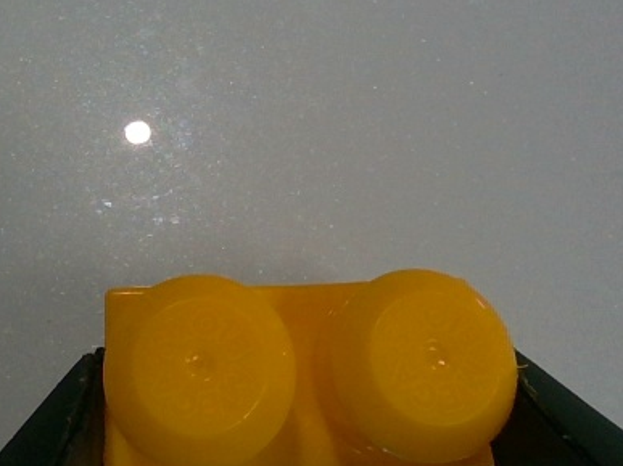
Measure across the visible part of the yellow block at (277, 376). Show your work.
True size: about 5.5 cm
Edges: (103, 381), (516, 371)
Size in the image = sqrt((516 - 103)^2 + (381 - 371)^2) = 413 px
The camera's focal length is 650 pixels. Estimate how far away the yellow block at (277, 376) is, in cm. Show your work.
Distance = focal length * true size / size in the image = 650 * 5.5 / 413 = 8.7 cm
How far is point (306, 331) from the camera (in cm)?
9.4
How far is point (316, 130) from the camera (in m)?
0.17
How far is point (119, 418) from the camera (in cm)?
8.4
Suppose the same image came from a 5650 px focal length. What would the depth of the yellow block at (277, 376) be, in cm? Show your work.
Distance = focal length * true size / size in the image = 5650 * 5.5 / 413 = 75.2 cm
